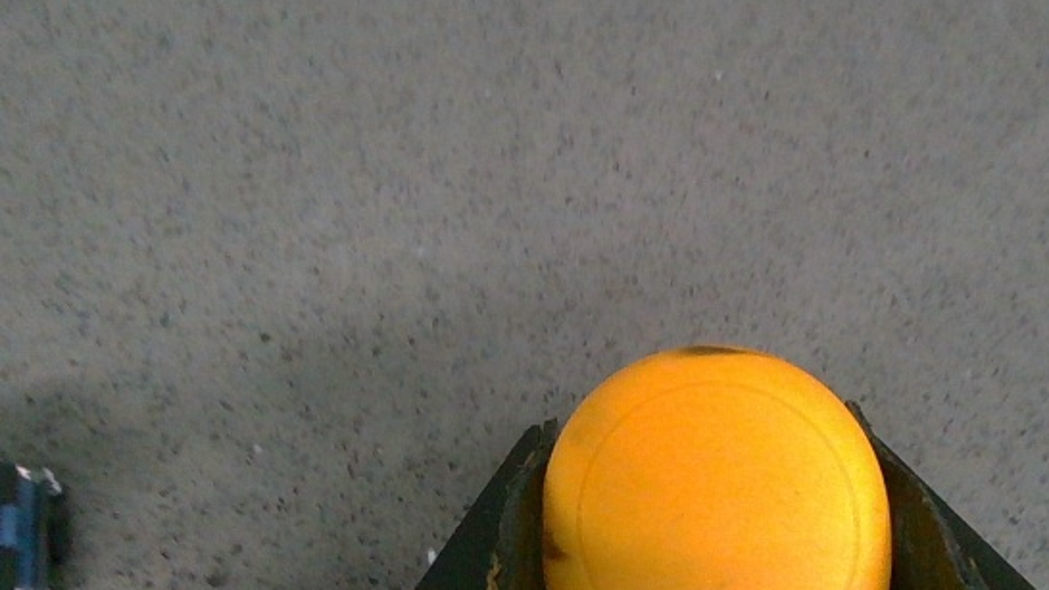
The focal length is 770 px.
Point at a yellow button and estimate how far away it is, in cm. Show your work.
Location: (719, 537)
Opposite edges: (544, 536), (890, 536)
Span in pixels = 890 - 544 = 346 px
Real span ≈ 3.5 cm
Distance = focal length · real span / span in pixels = 770 · 3.5 / 346 = 7.8 cm
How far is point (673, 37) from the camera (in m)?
0.304
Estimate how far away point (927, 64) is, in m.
0.329
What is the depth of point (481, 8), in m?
0.289
